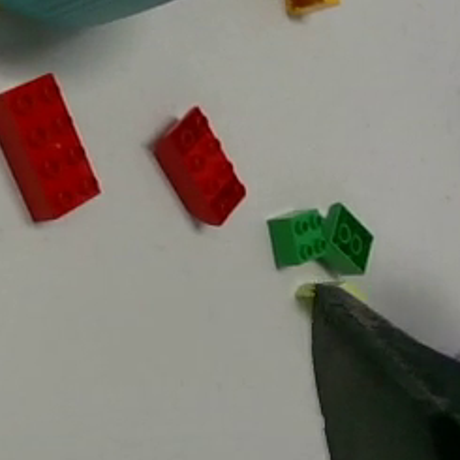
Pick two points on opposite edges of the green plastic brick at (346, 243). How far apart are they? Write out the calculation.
Physical span ≈ 4.2 cm
Edge pixels: (345, 273), (349, 213)
Span in the image = √((349 - 345)² + (273 - 213)²) = 60 px
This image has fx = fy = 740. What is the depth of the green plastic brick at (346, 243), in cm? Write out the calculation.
Depth = focal length · physical span / span in the image = 740 · 4.2 / 60 = 51.8 cm
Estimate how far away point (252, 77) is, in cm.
48.4
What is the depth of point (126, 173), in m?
0.403
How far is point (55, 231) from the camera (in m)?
0.368
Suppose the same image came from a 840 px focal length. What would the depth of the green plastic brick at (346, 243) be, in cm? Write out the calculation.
Depth = focal length · physical span / span in the image = 840 · 4.2 / 60 = 58.8 cm
